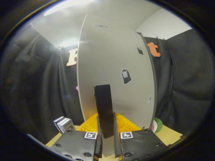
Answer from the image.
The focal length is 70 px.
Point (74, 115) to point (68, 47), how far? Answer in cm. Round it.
About 114 cm.
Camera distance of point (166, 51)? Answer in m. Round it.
Approximately 0.70 m.
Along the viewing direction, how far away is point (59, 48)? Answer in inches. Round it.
37 in from the camera.
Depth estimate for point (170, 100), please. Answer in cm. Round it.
Maybe 69 cm.
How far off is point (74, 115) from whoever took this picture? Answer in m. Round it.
Close to 0.76 m.
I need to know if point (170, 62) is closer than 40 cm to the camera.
nope
